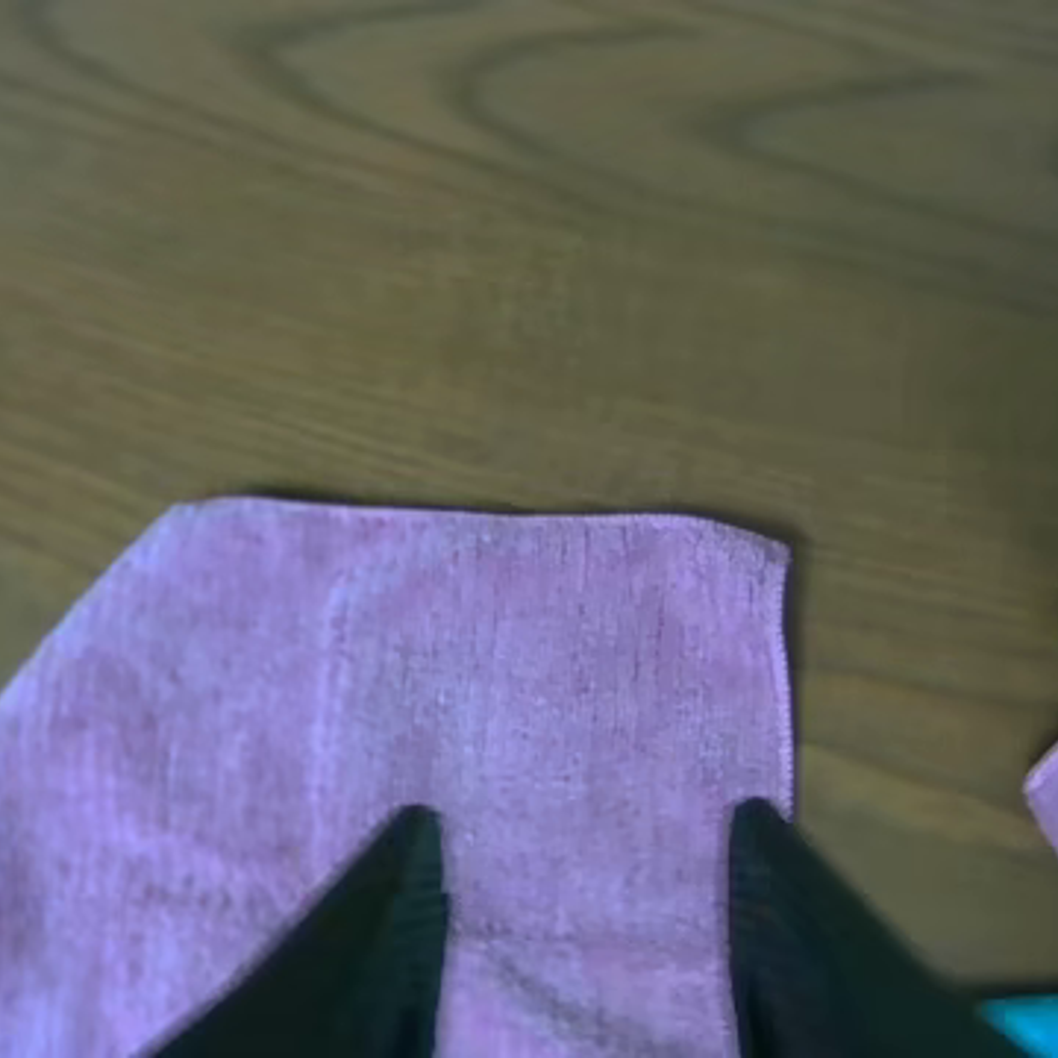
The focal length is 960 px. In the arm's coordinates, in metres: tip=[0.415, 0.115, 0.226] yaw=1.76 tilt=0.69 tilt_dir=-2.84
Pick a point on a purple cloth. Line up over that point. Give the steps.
Purple cloth: at (318, 665)
Where the gripper would land: (639, 807)
Error right in the picture ≈ -0.113 m
Error up in the picture ≈ 0.047 m
Picture right, in the arm's axes = (cos(yaw), sin(yaw)) = (cos(1.76), sin(1.76)) = (-0.188, 0.982)
Picture up, in the arm's axes = (-sin(yaw), cos(yaw)) = (-0.982, -0.188)
Move = error right * picture right + error up * picture up = -0.113 * (-0.188, 0.982) + 0.047 * (-0.982, -0.188) = (-0.025, -0.120) m
Target = tip + move = (0.415, 0.115) + (-0.025, -0.120) = (0.390, -0.005) m
Distance to move = sqrt((-0.025)^2 + (-0.120)^2) = 0.123 m
Already lined up (within 0.02 m)? 0.123 >= 0.02, so no
